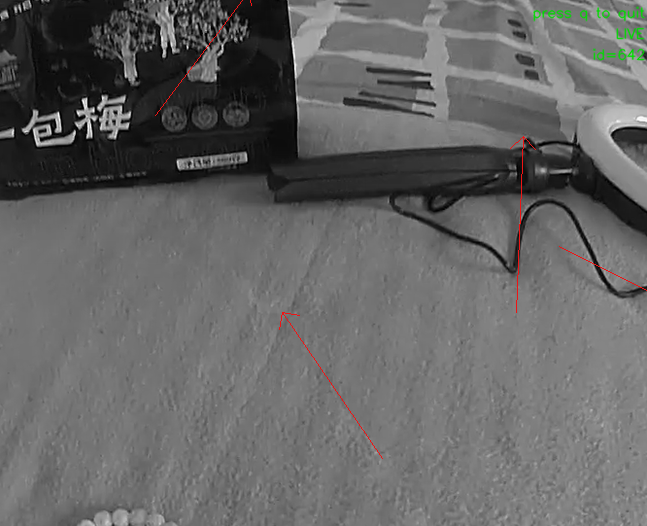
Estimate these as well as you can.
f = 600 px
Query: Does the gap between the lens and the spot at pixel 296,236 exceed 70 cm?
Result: no
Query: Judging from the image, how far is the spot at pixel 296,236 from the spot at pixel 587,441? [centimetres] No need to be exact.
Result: ~20 cm
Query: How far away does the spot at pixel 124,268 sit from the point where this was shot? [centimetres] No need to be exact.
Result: ~33 cm
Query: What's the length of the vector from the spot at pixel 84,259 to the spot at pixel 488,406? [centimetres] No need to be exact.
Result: ~24 cm
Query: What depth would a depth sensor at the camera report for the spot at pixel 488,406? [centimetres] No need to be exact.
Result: ~26 cm
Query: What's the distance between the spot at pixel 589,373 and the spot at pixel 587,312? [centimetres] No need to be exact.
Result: ~4 cm
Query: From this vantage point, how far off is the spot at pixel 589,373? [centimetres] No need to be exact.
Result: ~28 cm
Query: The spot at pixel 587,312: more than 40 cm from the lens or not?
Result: no
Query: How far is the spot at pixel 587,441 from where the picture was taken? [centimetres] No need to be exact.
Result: ~25 cm
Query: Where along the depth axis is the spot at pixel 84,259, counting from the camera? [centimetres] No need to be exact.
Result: ~34 cm
